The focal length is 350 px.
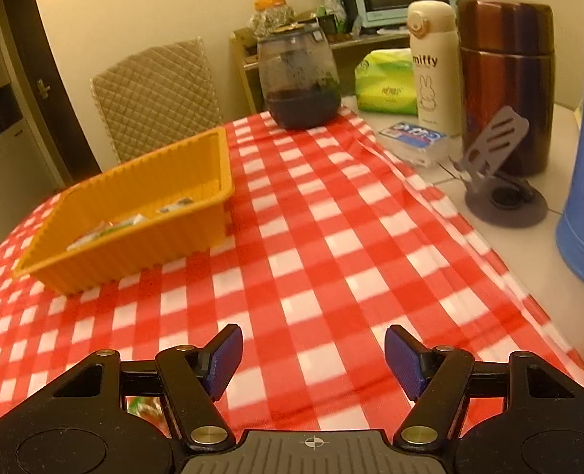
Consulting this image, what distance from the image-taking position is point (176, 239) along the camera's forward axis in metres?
0.343

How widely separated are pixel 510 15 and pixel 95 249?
0.473 metres

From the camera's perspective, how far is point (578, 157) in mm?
215

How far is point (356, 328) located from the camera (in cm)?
24.9

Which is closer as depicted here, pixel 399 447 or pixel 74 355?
pixel 399 447

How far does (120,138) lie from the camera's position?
45.76 inches

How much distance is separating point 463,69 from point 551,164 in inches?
6.37

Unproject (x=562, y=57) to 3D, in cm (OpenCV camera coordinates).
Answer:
(77.7, -53.8, 72.5)

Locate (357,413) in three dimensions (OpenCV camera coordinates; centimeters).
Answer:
(3.9, 10.8, 19.8)

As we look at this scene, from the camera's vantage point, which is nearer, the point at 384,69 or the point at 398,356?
the point at 398,356

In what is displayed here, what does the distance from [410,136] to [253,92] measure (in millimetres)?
776

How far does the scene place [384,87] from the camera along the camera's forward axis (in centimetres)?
54.3

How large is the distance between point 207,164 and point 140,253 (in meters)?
0.188

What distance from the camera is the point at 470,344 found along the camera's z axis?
21.1 centimetres

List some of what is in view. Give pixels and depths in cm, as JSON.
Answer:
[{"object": "orange tray", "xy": [133, 245], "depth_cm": 33.2}]

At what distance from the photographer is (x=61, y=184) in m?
2.854

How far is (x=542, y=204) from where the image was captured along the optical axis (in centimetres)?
29.8

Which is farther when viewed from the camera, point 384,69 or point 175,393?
point 384,69
